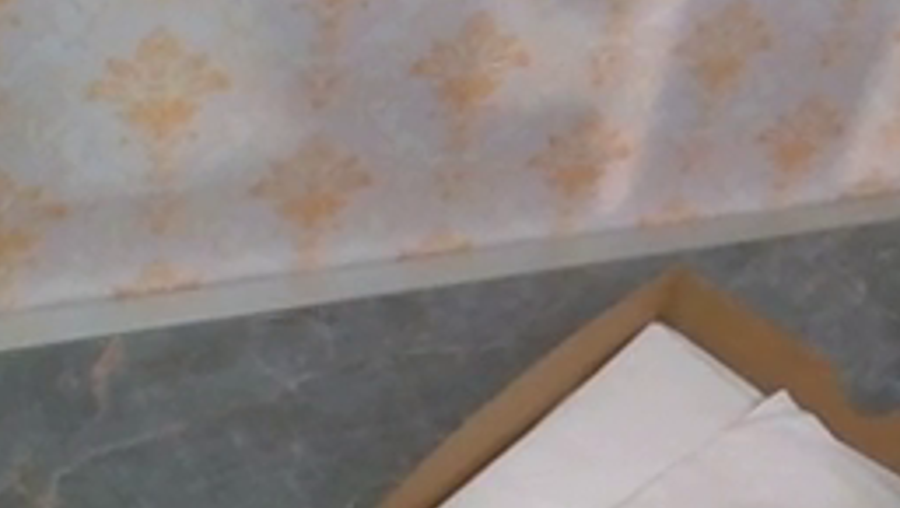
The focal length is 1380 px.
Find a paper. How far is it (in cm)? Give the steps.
Position in the image: (663, 394)
Opposite edges: (544, 422), (615, 505)
Apparent size = √((615 - 544)² + (505 - 422)²) = 109 px
True size ≈ 4.8 cm
Distance = focal length · true size / apparent size = 1380 · 4.8 / 109 = 60.8 cm
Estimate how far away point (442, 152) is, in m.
0.674
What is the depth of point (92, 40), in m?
0.548
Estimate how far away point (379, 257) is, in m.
0.706
